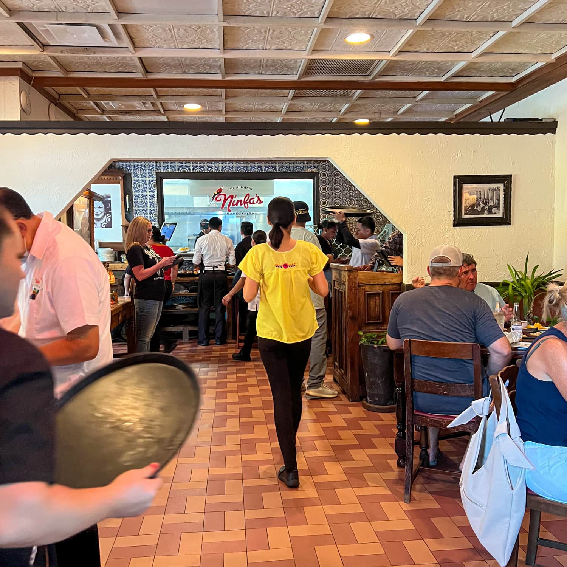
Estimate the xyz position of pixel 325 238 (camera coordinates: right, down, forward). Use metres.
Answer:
(0.54, -0.58, 6.82)

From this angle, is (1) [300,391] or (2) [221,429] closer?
(1) [300,391]

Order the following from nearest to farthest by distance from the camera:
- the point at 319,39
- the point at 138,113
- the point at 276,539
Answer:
1. the point at 276,539
2. the point at 319,39
3. the point at 138,113

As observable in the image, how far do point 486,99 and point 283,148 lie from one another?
3.40 metres

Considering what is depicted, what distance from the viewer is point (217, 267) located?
24.6 feet

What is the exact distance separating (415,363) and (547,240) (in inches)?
124

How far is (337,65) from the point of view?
227 inches

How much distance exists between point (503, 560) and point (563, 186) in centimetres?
413

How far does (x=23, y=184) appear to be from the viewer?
4914 mm

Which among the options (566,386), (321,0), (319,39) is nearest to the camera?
(566,386)

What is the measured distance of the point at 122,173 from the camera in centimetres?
972

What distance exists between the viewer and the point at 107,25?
15.0ft

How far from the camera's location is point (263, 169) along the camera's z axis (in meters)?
10.1

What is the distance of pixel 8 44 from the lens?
196 inches

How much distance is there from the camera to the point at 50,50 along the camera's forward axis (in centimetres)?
510

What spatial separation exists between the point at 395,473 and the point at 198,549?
53.9 inches

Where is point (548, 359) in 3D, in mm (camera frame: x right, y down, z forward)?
(1049, 300, 2092)

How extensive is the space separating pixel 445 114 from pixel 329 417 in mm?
5596

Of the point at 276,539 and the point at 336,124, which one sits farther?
the point at 336,124

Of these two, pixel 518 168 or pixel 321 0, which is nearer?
pixel 321 0

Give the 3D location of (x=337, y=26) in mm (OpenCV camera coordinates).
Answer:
(473, -2245, 4609)

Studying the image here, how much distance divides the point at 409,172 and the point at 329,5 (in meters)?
1.72

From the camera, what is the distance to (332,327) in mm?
5633
